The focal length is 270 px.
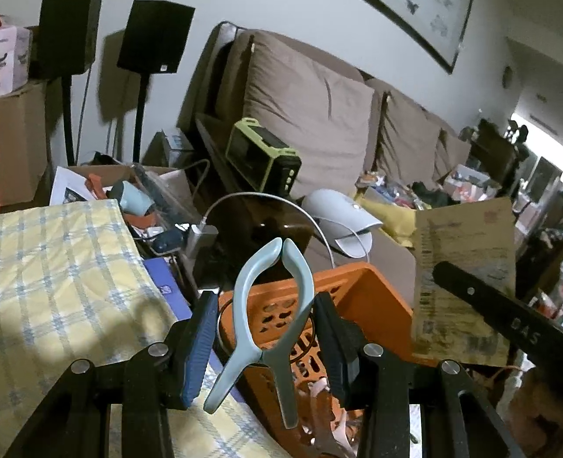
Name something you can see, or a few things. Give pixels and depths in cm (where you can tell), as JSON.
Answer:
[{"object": "pale blue clip", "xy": [269, 320], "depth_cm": 31.8}, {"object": "brown card", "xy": [460, 238], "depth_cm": 17.4}, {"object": "orange basket", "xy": [354, 293], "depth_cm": 38.2}, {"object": "yellow checked cloth", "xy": [27, 298]}]

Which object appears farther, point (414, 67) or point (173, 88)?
point (414, 67)

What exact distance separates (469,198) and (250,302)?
50.42 inches

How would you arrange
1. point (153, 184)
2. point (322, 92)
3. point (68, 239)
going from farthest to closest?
point (322, 92)
point (153, 184)
point (68, 239)

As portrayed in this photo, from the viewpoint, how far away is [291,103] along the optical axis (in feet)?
2.398

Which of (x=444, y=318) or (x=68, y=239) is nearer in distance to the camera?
(x=444, y=318)

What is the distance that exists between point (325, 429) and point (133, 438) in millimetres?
250

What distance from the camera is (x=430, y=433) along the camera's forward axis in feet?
0.162

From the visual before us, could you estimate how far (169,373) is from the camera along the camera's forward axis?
0.067 metres

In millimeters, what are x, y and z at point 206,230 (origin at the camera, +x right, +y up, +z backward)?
(-138, -3, -487)

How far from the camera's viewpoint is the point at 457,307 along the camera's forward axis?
6.48 inches

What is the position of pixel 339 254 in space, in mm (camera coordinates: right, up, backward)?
(144, -63, -658)

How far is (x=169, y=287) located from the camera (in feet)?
0.757

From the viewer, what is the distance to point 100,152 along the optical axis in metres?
0.796

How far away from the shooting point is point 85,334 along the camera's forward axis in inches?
5.78

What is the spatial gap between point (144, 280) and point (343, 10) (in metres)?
1.272

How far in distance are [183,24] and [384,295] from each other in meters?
0.809

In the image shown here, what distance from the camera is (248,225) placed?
39.7 centimetres
